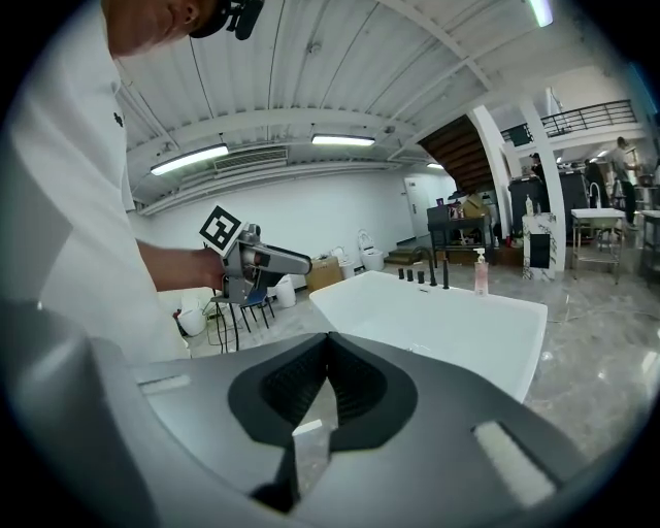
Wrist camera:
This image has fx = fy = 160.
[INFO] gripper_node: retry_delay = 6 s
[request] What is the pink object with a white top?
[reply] A pump bottle
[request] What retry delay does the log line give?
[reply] The log line gives a retry delay of 6 s.
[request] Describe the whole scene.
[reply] A person in a white top holds a gripper with a black and white square marker in a large white room with a shiny grey floor. A white bathtub with black taps stands nearby, with toilets and a cardboard box further back. Long lights hang from the ceiling, and there is a railed upper level on the right.
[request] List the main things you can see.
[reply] Bathtub, gripper, person, pump bottle, black taps, toilets, cardboard box, ceiling lights
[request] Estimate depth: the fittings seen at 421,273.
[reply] 1.05 m
